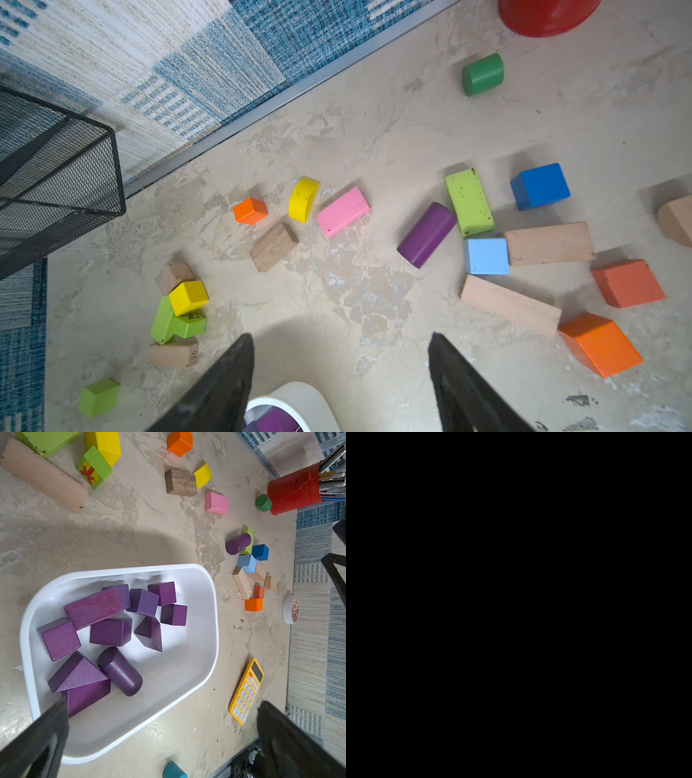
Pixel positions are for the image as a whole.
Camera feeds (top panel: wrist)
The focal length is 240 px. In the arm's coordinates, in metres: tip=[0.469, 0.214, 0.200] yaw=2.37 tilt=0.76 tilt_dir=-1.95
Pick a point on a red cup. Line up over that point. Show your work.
Red cup: at (547, 15)
Spot straight below the gripper: (399, 303)
Gap right in the image ≈ 0.159 m
Gap up in the image ≈ 0.263 m
Image right, in the arm's axes = (cos(yaw), sin(yaw)) = (cos(2.37), sin(2.37)) = (-0.717, 0.697)
Image up, in the arm's axes = (-sin(yaw), cos(yaw)) = (-0.697, -0.717)
Move = gap right * image right + gap up * image up = 0.159 * (-0.717, 0.697) + 0.263 * (-0.697, -0.717) = (-0.297, -0.078) m
New position = tip + move = (0.469, 0.214) + (-0.297, -0.078) = (0.172, 0.136) m
Distance to move = sqrt((-0.297)^2 + (-0.078)^2) = 0.307 m
Lined up before the move (within 0.02 m)? 0.307 >= 0.02, so no
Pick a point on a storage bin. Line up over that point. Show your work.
Storage bin: at (299, 393)
Spot straight below the gripper: (399, 303)
Gap right in the image ≈ -0.102 m
Gap up in the image ≈ -0.085 m
Image right, in the arm's axes = (cos(yaw), sin(yaw)) = (cos(2.37), sin(2.37)) = (-0.717, 0.697)
Image up, in the arm's axes = (-sin(yaw), cos(yaw)) = (-0.697, -0.717)
Move = gap right * image right + gap up * image up = -0.102 * (-0.717, 0.697) + (-0.085) * (-0.697, -0.717) = (0.132, -0.010) m
New position = tip + move = (0.469, 0.214) + (0.132, -0.010) = (0.601, 0.204) m
Distance to move = sqrt(0.132^2 + (-0.010)^2) = 0.132 m
Lined up before the move (within 0.02 m)? 0.132 >= 0.02, so no
